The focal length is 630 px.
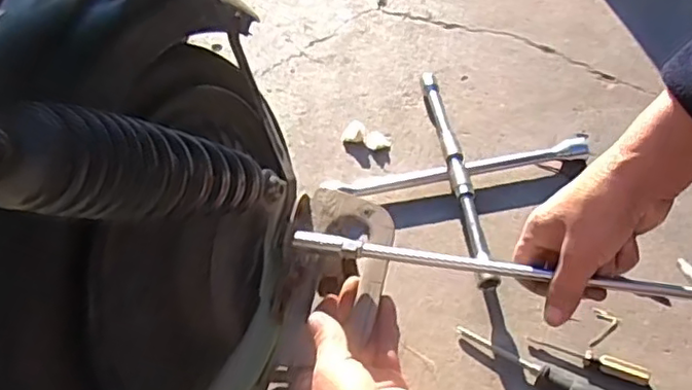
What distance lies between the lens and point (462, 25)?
0.879m

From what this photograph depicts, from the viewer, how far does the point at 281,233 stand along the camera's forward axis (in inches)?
17.71

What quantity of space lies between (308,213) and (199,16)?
0.148m

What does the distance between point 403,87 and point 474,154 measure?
14.8cm

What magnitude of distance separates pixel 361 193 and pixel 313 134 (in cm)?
11.7

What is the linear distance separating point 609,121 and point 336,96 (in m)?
0.350

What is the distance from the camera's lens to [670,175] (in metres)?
0.344

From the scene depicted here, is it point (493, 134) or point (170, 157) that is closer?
point (170, 157)

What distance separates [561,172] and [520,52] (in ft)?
0.667

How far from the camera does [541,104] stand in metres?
0.782

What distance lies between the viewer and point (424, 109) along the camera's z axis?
0.807 metres

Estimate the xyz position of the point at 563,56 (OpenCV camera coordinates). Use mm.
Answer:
(295, -189, 818)

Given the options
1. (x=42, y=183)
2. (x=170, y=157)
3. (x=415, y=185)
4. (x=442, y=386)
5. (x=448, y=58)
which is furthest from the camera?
(x=448, y=58)

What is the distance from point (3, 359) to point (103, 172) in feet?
0.406

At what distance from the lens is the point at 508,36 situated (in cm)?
85.7

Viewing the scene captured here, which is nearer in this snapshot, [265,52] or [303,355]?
[303,355]

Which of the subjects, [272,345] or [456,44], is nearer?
[272,345]

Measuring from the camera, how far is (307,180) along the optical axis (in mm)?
779

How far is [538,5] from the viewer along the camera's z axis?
34.78 inches

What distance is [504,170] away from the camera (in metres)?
0.718

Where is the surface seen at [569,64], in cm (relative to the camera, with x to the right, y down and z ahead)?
(29.8, -17.5, 80.7)

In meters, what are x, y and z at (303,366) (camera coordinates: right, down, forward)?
(-0.025, 0.110, 0.421)

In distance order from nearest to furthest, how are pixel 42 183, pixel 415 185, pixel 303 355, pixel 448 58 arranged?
pixel 42 183 < pixel 303 355 < pixel 415 185 < pixel 448 58
